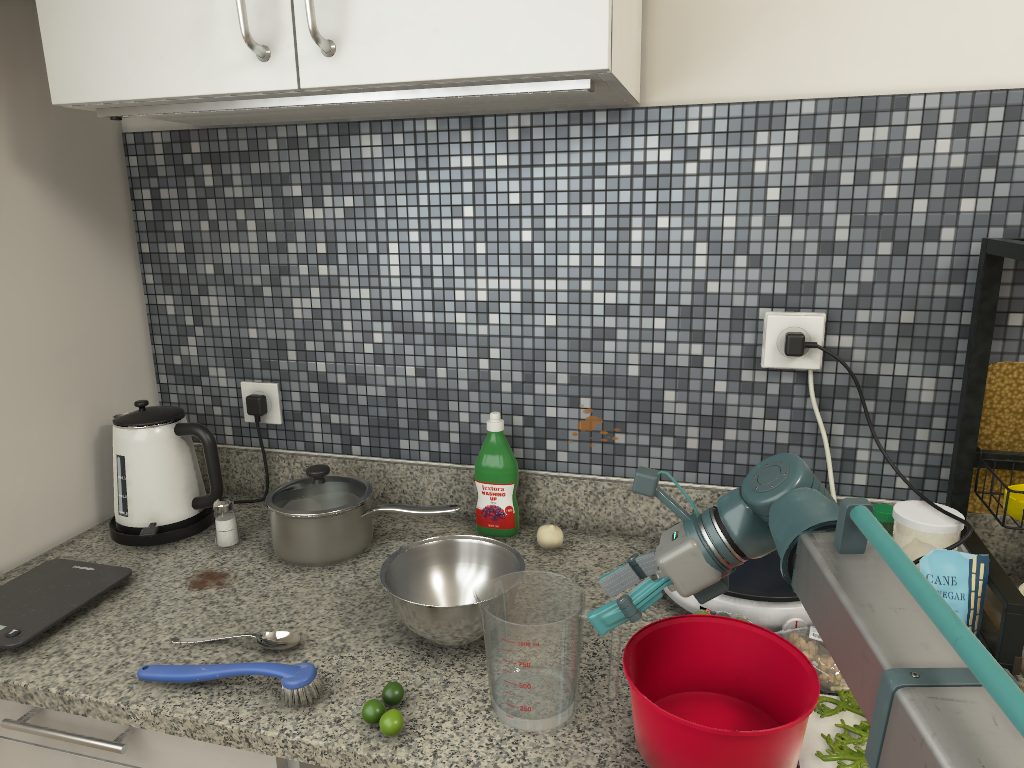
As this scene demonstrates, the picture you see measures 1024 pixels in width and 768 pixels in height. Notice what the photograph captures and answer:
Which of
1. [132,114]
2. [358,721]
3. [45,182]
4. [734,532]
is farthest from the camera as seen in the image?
[45,182]

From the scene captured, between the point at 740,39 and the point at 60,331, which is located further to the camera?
the point at 60,331

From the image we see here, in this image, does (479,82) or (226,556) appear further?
(226,556)

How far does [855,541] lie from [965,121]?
758 millimetres

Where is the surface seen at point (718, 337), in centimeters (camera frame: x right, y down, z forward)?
(33.6, -7.6, 119.3)

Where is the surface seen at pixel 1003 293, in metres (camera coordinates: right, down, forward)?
(0.718, -0.132, 1.069)

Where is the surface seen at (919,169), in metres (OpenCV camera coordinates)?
(0.590, -0.311, 1.060)

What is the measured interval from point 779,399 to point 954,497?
0.288 m

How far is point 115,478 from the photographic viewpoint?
1302 mm

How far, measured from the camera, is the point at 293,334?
4.607ft

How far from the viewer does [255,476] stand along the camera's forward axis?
149.2 cm

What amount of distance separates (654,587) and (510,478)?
1.788ft

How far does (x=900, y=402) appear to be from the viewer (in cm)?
114.3

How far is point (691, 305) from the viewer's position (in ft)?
3.911

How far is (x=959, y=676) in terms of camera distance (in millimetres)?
454

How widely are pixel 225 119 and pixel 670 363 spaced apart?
0.866 m

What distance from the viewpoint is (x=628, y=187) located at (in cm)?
117.4

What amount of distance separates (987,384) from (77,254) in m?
1.531

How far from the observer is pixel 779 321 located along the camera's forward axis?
1139 millimetres

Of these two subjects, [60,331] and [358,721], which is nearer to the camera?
[358,721]

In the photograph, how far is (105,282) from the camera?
4.535 ft

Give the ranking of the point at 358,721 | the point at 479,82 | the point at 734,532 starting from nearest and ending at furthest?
the point at 734,532, the point at 358,721, the point at 479,82

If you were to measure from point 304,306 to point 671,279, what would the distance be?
26.76 inches
